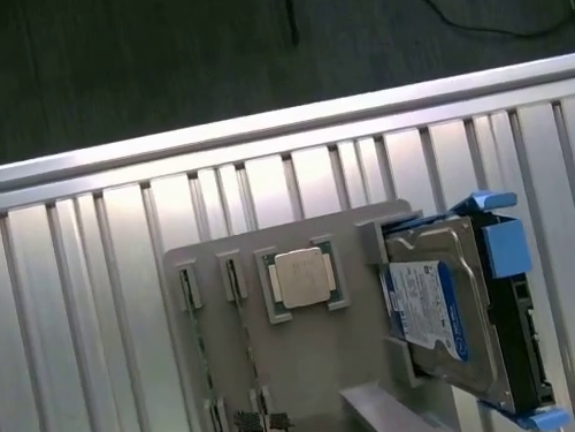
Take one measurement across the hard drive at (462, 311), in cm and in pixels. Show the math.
Actual size: about 10.2 cm
Opposite edges: (446, 219), (478, 398)
Size in the image = sqrt((478 - 446)^2 + (398 - 219)^2) = 182 px
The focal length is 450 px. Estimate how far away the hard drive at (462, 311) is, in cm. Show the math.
Distance from the camera = focal length * actual size / size in the image = 450 * 10.2 / 182 = 25.2 cm
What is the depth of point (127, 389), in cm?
36.9
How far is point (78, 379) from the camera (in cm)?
36.8
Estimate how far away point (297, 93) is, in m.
1.25
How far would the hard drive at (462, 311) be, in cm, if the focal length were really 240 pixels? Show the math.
Distance from the camera = focal length * actual size / size in the image = 240 * 10.2 / 182 = 13.5 cm
